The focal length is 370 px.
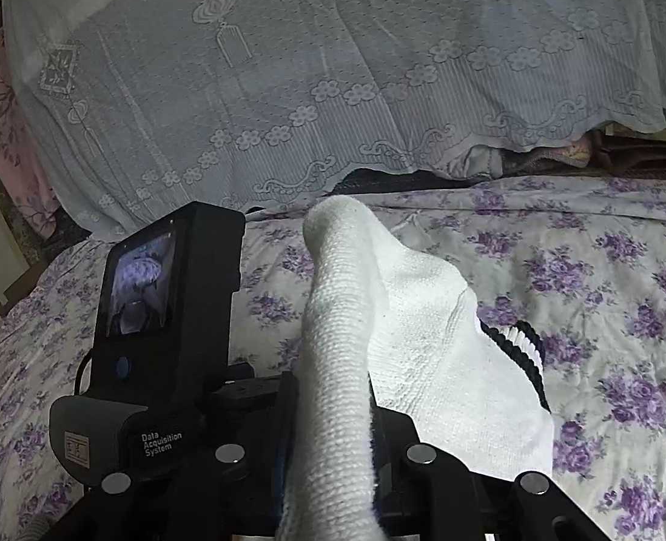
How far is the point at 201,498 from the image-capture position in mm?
61

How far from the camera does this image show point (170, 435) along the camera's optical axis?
10.6 cm

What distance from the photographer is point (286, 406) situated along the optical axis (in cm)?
9.8

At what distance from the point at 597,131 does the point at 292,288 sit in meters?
0.55

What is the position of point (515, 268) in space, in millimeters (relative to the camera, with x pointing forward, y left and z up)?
(380, -202, 3)

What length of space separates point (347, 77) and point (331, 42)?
71 millimetres

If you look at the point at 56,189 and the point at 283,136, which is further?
the point at 56,189

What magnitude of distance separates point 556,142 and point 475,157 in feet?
0.46

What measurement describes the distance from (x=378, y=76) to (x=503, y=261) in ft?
1.23

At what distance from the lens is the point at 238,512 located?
0.211 feet

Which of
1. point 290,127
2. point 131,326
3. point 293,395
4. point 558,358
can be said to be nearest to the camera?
point 293,395

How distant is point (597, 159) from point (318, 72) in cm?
50.1

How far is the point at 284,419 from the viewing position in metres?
0.09

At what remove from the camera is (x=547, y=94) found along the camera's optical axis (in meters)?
0.45

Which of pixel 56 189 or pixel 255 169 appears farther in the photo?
pixel 56 189

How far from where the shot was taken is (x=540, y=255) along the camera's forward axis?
368mm

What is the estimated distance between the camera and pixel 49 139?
76.8 cm

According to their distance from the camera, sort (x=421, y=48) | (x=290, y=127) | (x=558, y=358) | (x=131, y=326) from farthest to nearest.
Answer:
(x=290, y=127) → (x=421, y=48) → (x=558, y=358) → (x=131, y=326)

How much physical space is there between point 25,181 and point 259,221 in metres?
1.17

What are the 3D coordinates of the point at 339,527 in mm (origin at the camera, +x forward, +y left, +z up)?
(65, -2, -54)

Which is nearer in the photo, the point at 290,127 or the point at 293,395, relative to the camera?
the point at 293,395

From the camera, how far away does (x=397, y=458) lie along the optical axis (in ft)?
0.26

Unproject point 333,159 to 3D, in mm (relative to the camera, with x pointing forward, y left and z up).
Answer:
(667, -2, 203)
